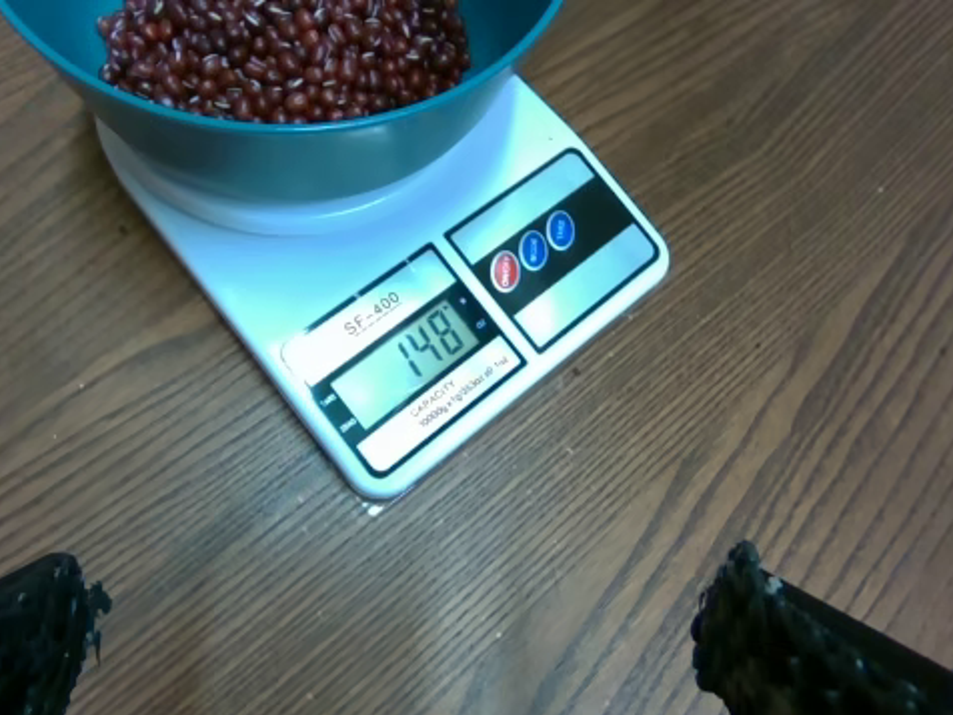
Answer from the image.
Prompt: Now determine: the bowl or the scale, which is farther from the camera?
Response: the scale

